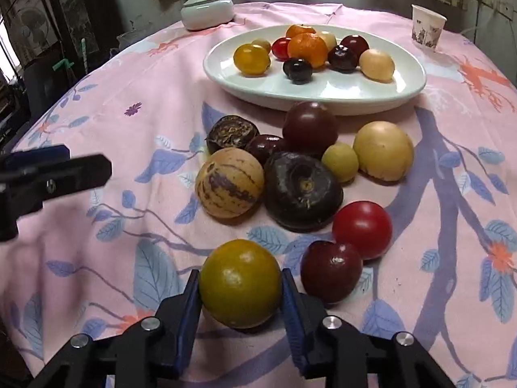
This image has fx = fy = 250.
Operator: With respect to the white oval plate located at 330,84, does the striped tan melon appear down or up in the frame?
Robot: Down
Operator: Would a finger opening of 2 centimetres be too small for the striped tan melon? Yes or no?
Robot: Yes
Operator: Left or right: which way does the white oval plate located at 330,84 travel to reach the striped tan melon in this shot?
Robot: Left
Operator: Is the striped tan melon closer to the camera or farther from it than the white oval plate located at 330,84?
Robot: Closer
